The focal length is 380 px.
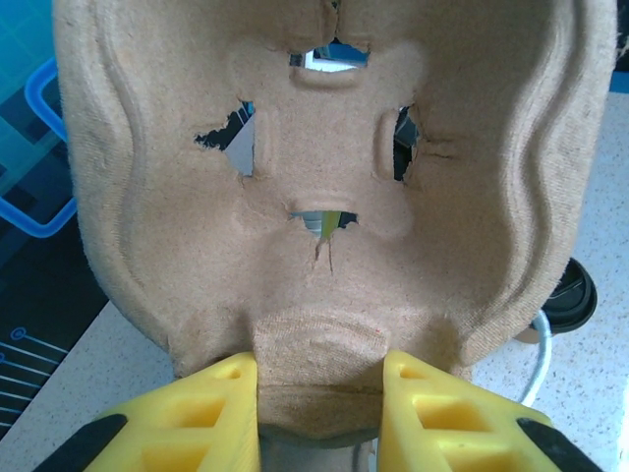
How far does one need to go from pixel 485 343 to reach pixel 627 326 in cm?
47.0

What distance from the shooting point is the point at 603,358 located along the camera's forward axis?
414mm

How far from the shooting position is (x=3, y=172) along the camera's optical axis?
1.438 feet

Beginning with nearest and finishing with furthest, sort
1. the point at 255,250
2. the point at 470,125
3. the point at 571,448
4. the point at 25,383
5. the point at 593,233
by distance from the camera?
the point at 571,448 → the point at 470,125 → the point at 255,250 → the point at 593,233 → the point at 25,383

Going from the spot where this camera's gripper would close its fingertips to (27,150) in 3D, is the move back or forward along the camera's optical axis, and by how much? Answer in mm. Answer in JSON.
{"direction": "forward", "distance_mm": 360}

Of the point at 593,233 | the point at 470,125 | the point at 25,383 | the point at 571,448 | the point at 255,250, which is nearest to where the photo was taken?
the point at 571,448

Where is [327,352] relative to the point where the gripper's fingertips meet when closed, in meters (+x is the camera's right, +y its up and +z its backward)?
(0.002, 0.009, 0.010)

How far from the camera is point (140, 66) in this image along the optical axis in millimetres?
69

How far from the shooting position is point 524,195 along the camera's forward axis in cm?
7.4

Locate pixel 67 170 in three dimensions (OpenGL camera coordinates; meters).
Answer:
(-0.326, 0.085, -0.499)

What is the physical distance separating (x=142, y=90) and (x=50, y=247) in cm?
54.6

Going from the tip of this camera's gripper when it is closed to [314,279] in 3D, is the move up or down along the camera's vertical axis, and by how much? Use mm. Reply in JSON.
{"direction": "up", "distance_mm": 24}

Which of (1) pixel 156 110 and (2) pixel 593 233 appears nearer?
(1) pixel 156 110

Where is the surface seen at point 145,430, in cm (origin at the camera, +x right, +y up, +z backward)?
(-2.6, -3.1, -5.9)

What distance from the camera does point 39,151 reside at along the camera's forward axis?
18.32 inches

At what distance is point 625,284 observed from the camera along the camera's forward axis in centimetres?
44.9

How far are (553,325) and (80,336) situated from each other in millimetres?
631

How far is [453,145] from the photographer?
0.288 ft

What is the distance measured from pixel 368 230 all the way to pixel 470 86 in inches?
1.70

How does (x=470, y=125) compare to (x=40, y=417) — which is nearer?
(x=470, y=125)

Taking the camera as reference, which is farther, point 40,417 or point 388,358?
point 40,417

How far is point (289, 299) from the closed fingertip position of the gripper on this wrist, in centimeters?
2.2

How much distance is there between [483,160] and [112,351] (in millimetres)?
607

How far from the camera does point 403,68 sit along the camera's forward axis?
9.2cm

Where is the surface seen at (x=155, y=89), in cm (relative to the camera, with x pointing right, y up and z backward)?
(-3.1, 2.8, -7.3)

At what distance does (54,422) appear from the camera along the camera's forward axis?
1.690 ft
